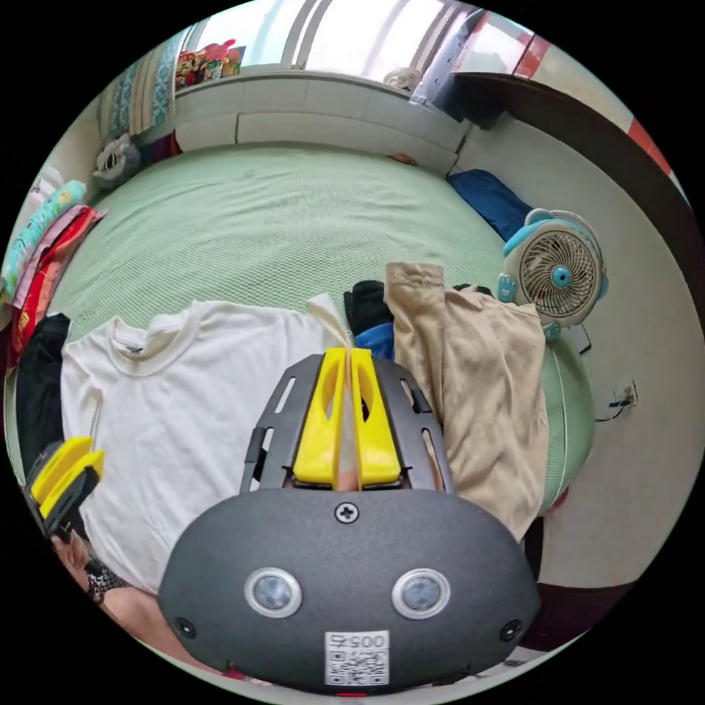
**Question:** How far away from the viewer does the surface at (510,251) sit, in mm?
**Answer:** ~394 mm

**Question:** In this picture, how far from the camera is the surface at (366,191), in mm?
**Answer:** ~549 mm

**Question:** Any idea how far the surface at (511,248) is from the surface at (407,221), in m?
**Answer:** ~0.296 m

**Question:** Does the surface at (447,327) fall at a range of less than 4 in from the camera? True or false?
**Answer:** False

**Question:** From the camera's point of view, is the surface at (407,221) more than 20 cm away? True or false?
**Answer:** True

